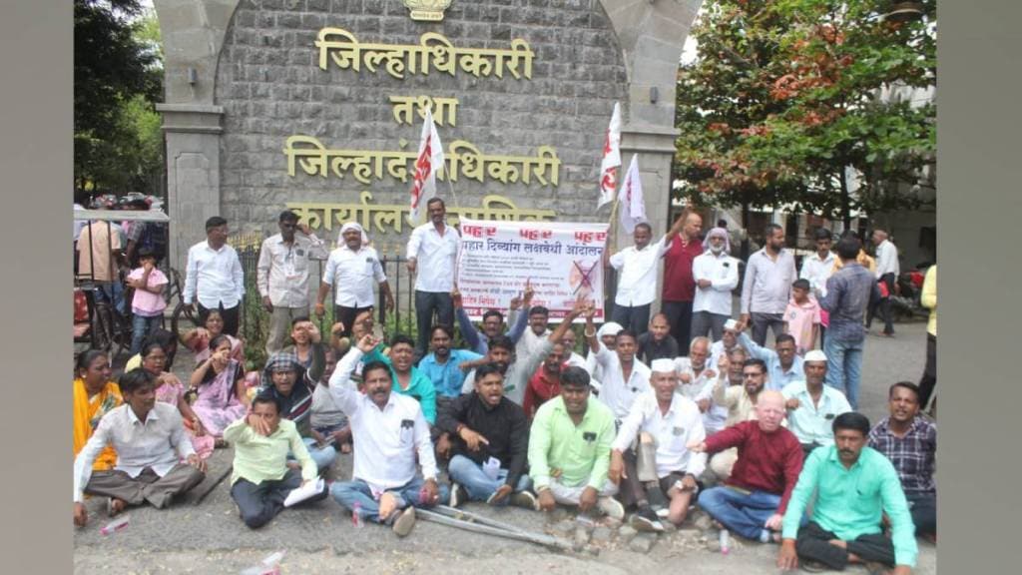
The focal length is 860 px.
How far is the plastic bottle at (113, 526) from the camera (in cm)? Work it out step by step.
Edge pixels: (100, 532), (130, 517)
Physical size ~ 16.8 cm
Apparent size = sqrt((130 - 100)**2 + (532 - 517)**2) = 34 px
Depth = focal length * physical size / apparent size = 860 * 16.8 / 34 = 424.9 cm
